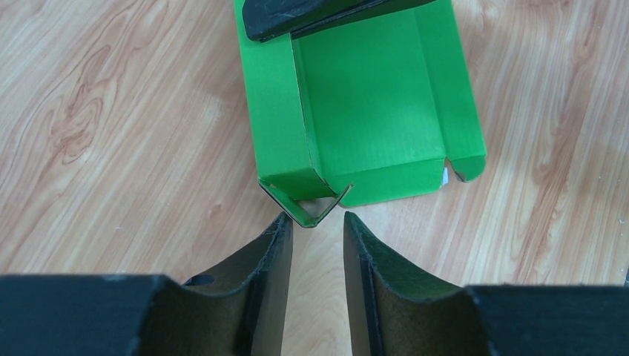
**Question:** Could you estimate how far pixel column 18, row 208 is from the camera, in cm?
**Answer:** Around 19.0 cm.

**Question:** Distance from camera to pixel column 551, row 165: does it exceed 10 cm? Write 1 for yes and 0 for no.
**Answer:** 1

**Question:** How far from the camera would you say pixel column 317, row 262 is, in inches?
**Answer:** Around 7.8 in.

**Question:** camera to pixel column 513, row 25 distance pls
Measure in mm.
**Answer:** Around 237 mm.

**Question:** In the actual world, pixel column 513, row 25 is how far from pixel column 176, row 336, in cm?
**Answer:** Around 28.9 cm.

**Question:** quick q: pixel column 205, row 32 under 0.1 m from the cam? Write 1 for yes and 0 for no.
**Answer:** 0

